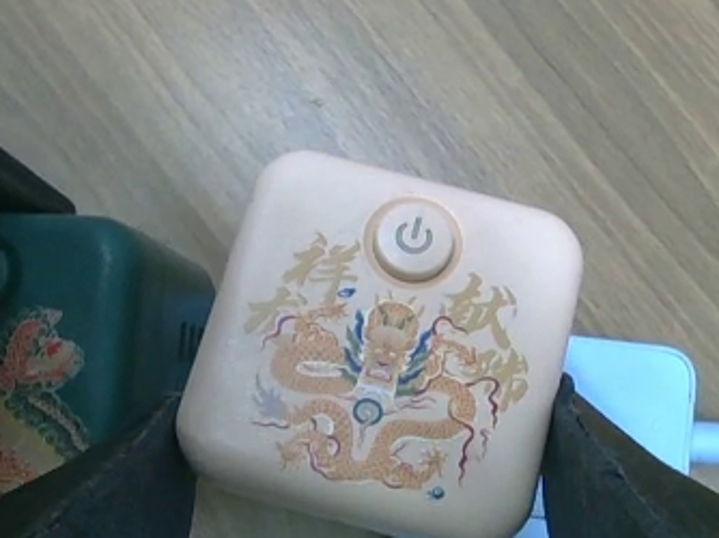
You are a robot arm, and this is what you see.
peach cube plug pixel ... [386, 345]
true distance the spot at pixel [702, 201] to the spot at pixel [672, 293] ... 0.03 meters
